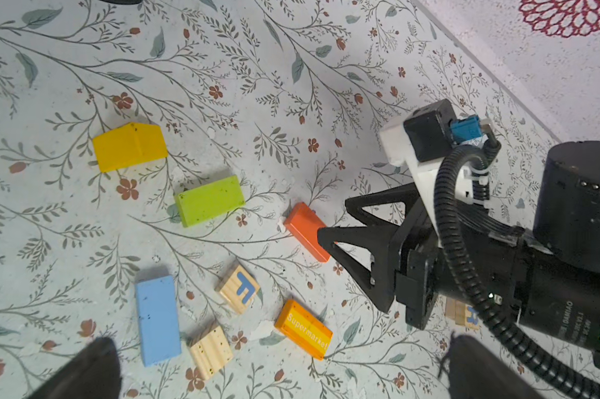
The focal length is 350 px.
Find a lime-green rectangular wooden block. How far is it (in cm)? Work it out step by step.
Pixel: (201, 203)
Opposite edges: (178, 211), (241, 190)
Size in the image = √((241 - 178)² + (211 - 190)²) = 66 px
Actual size ≈ 6.1 cm
Distance = focal length × actual size / size in the image = 350 × 6.1 / 66 = 32.3 cm
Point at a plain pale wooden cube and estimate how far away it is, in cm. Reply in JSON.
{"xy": [211, 353], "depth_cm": 29.9}
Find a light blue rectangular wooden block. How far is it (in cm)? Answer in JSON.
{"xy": [157, 291], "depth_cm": 28.7}
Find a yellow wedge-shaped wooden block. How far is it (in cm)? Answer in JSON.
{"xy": [132, 144], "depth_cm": 29.0}
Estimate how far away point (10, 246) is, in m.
0.258
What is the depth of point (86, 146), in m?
0.297
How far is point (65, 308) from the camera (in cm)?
26.6
